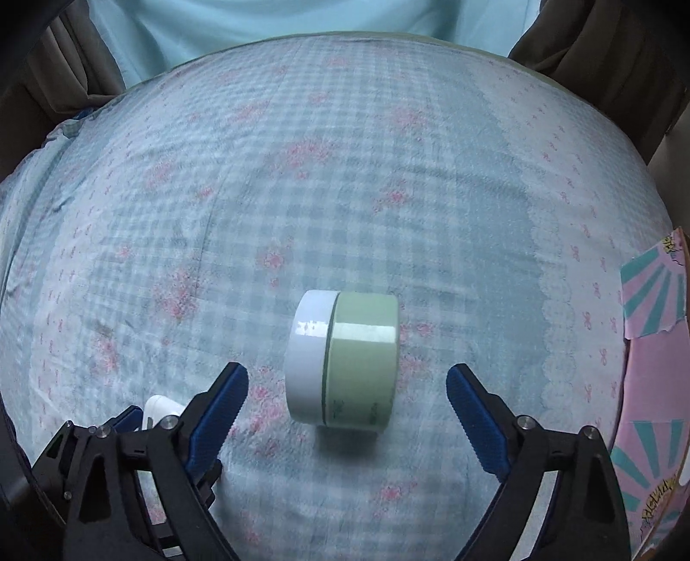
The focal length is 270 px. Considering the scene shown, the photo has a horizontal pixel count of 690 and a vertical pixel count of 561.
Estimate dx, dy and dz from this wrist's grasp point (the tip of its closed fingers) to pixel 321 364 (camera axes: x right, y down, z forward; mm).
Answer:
(-10, -11, -32)

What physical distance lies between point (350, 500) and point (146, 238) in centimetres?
26.5

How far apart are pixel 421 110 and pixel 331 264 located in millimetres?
197

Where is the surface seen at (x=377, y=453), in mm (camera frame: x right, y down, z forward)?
(20, 96, 140)

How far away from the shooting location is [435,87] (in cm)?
23.3

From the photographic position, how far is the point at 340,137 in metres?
0.206

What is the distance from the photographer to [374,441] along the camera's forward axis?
0.142m

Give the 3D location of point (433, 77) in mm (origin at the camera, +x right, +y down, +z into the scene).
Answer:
(115, -283, 241)

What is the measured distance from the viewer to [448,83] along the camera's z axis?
0.775 feet

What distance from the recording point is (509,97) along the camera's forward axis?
23.2cm

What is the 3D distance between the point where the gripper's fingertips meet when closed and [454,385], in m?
0.054

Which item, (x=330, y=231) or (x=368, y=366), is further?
(x=330, y=231)

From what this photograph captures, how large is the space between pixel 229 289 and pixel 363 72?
0.304 meters

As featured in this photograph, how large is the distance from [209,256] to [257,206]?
53 mm

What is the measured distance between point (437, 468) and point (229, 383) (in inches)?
5.29

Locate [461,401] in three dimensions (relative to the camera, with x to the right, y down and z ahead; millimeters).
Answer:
(46, 42, 92)

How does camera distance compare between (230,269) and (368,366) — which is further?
(230,269)

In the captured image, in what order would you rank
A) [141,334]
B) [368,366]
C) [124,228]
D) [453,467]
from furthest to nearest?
1. [124,228]
2. [141,334]
3. [453,467]
4. [368,366]

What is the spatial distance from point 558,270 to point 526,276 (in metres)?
0.039

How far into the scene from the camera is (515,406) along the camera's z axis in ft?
0.459

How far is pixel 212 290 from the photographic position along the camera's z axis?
0.172 m

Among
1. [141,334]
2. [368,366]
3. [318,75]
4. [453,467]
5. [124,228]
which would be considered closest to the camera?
[368,366]

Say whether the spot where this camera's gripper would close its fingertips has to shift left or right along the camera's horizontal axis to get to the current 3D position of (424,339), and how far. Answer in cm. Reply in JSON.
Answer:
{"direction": "right", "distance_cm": 4.8}

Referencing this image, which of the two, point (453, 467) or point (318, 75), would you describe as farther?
point (318, 75)

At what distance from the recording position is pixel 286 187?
0.193 metres

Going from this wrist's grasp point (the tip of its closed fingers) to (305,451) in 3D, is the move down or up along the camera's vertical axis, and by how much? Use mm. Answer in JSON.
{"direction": "down", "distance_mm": 59}

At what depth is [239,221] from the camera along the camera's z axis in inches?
7.32
